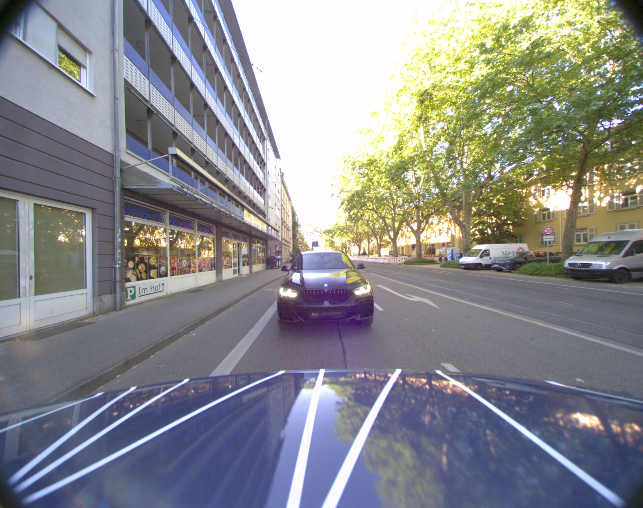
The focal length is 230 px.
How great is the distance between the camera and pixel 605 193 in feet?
70.6

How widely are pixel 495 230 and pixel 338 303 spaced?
35847mm

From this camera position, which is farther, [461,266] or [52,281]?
[461,266]

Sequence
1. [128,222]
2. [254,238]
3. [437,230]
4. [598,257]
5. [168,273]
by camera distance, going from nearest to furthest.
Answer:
[128,222] → [168,273] → [598,257] → [254,238] → [437,230]

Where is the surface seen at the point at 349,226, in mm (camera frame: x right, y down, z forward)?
(7924, -8717, 66217)

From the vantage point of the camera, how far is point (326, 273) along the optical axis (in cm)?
651

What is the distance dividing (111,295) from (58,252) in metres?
1.39

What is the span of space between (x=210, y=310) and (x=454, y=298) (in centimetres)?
813

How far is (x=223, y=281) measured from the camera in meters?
12.8

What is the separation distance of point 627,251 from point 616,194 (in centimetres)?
1674

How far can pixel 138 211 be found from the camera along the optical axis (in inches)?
269

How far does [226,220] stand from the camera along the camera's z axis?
10.00 metres

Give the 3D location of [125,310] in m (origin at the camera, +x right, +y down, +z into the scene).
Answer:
(-5.30, 1.46, 6.05)

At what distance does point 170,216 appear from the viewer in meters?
8.38

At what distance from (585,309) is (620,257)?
8581 mm

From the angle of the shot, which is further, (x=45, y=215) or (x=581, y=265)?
(x=581, y=265)

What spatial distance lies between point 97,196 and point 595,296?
15585 mm

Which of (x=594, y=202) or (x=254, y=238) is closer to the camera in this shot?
(x=254, y=238)

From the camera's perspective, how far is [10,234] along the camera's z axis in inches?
151

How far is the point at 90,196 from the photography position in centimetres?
509

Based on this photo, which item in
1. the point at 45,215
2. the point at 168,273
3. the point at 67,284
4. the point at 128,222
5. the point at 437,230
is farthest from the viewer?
the point at 437,230

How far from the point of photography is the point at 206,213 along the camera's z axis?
8.59m

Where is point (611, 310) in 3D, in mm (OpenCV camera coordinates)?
(7761, 1442, 6076)
